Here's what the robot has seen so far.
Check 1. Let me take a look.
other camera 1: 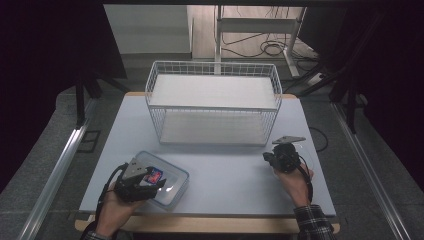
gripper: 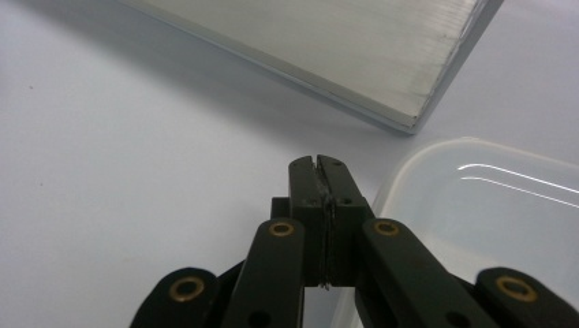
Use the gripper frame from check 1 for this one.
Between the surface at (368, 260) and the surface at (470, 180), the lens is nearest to the surface at (368, 260).
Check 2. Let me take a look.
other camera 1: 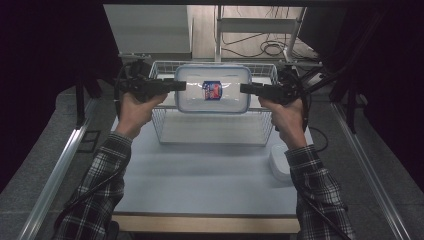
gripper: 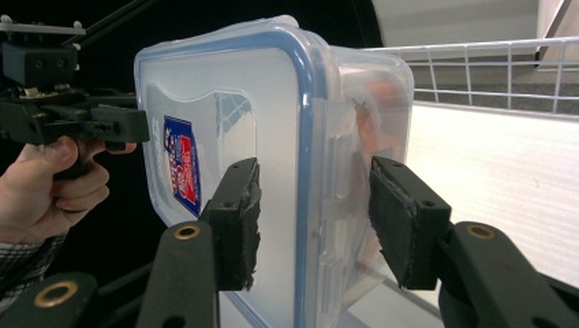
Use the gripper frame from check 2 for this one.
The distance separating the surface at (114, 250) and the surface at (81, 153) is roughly 110.6 cm.
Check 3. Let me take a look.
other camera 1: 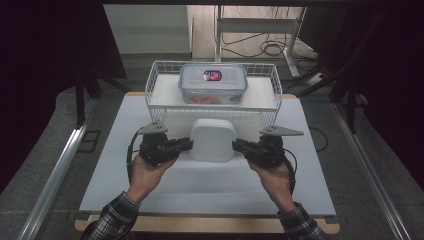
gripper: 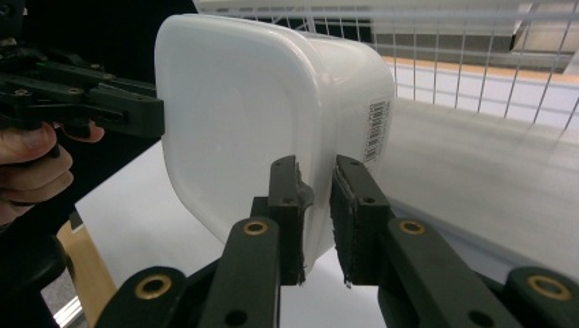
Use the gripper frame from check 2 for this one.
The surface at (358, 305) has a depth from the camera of 34.4 cm.
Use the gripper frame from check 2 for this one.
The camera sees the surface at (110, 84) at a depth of 100.0 cm.
